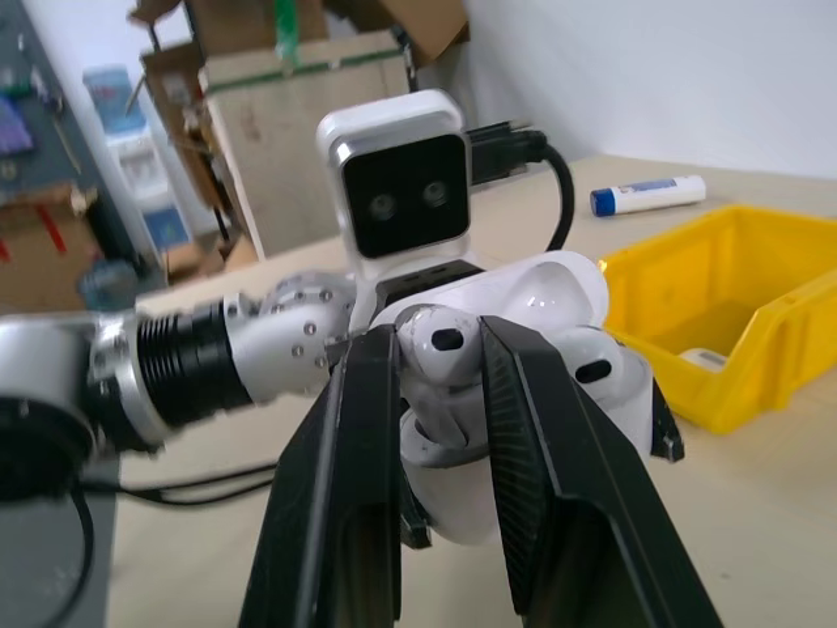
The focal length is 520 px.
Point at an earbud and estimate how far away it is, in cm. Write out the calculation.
Pixel: (440, 336)
Edges: (438, 305), (438, 385)
Size in the image = 385 - 305 = 80 px
Actual size ~ 1.6 cm
Depth = focal length * actual size / size in the image = 520 * 1.6 / 80 = 10.4 cm
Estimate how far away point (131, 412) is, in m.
0.230
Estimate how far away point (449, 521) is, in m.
0.105
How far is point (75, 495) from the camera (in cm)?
24.8
